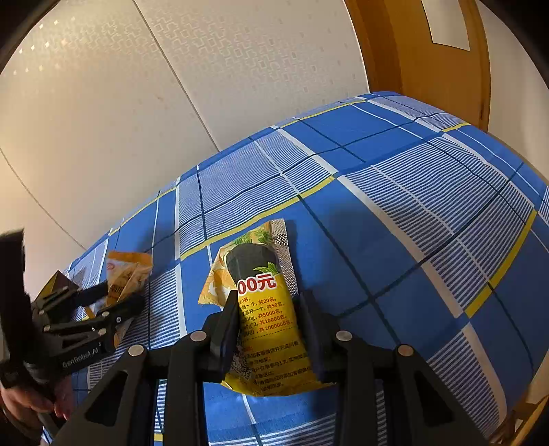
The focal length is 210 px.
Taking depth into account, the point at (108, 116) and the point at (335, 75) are 16.7 inches apart.
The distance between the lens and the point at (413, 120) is 8.2 inches.
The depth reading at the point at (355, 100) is 11.4 inches.
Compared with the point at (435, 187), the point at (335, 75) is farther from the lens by 6.9 inches.
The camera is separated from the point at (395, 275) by 4.4 inches.
